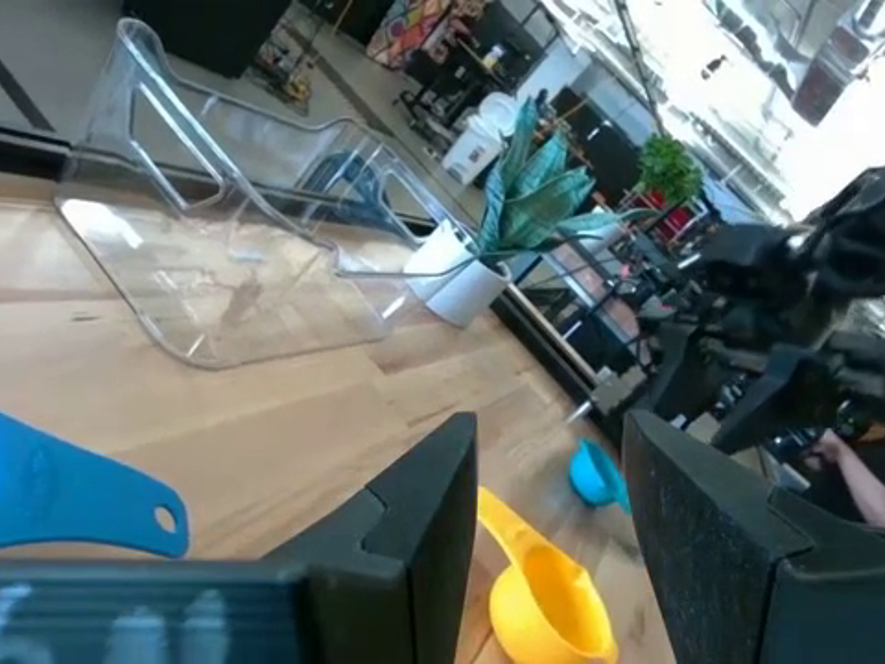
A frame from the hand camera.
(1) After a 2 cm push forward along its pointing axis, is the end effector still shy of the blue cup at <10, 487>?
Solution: yes
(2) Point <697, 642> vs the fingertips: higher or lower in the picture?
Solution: lower
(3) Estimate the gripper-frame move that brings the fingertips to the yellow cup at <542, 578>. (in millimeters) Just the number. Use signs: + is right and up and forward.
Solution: 13, -205, 193
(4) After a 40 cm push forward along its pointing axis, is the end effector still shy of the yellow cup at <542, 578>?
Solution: no
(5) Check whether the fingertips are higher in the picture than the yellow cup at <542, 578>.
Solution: yes
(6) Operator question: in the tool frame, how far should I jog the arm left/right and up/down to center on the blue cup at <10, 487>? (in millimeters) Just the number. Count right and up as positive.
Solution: -149, -41
